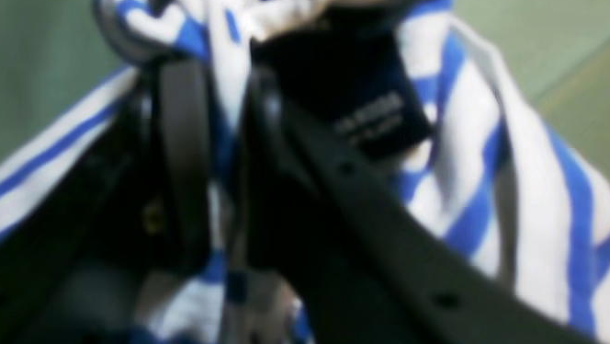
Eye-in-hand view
Relative to the camera, the spot at pixel (x=407, y=298) sits at a depth of 6 centimeters.
Ranking the spot at pixel (x=191, y=189) and the spot at pixel (x=522, y=323) by depth, the farther comes out as the spot at pixel (x=191, y=189).
distance from the spot at pixel (x=549, y=59) to the spot at pixel (x=381, y=279) is roughly 20 centimeters
